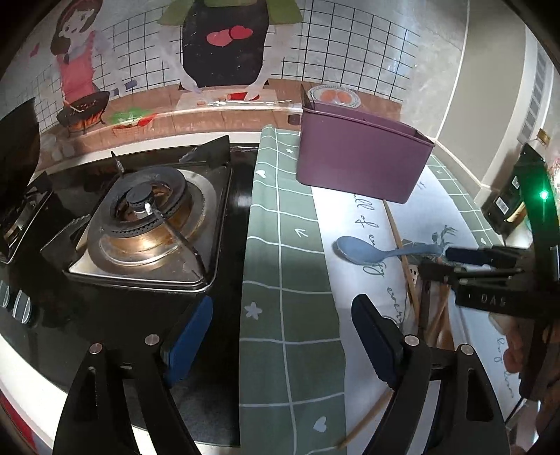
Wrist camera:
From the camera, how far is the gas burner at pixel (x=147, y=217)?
7.2in, roughly.

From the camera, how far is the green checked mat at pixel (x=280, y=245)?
8.3in, roughly.

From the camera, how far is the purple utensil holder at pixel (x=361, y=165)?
10.2in, roughly.

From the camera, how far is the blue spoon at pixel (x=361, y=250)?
9.0in, roughly.

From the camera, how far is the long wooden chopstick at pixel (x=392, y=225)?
10.3in, roughly.

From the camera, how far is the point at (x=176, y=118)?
14.5in, roughly.

